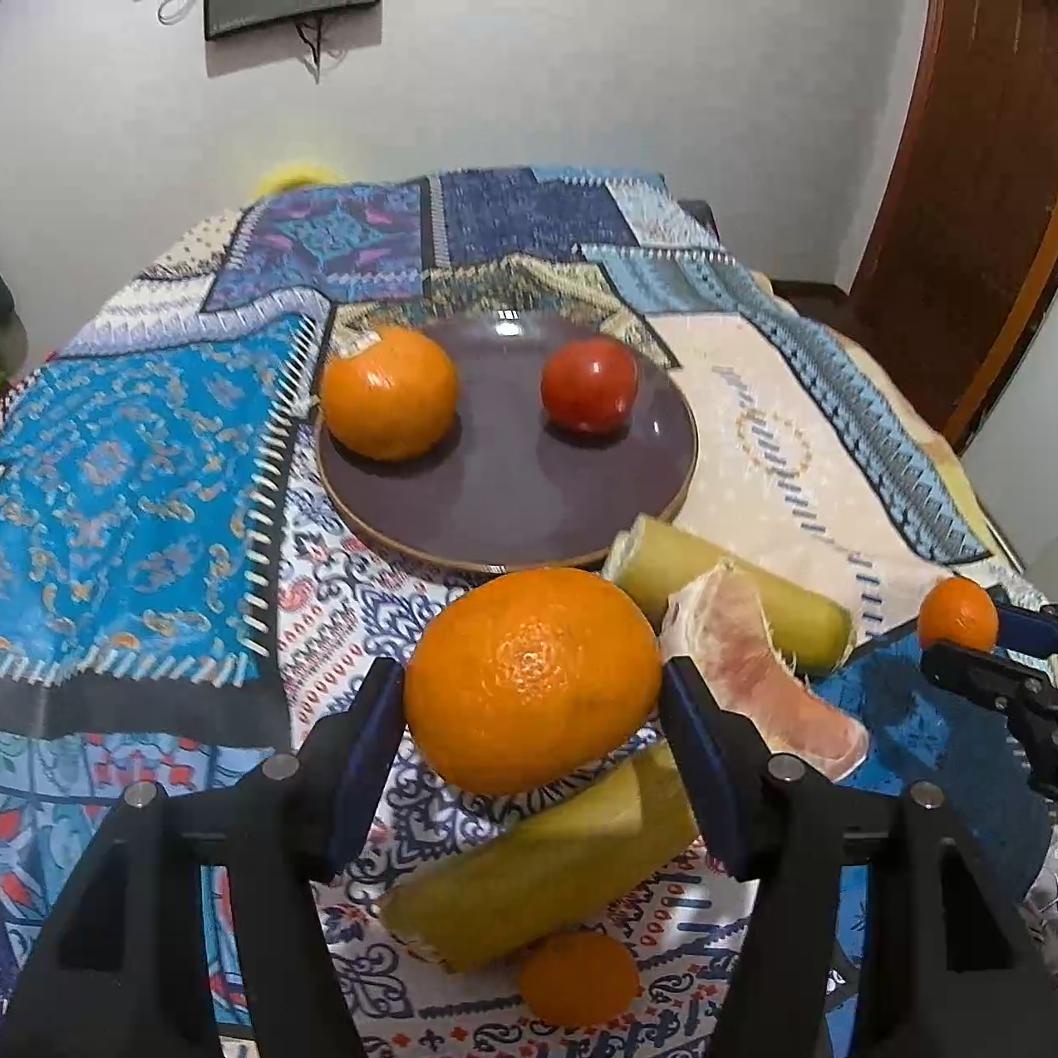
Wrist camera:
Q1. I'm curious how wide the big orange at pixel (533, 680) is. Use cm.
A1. 5.8 centimeters

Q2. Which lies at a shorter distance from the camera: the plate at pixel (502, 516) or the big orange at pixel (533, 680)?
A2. the big orange

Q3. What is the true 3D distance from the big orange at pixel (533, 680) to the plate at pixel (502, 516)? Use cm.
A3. 14.1 centimeters

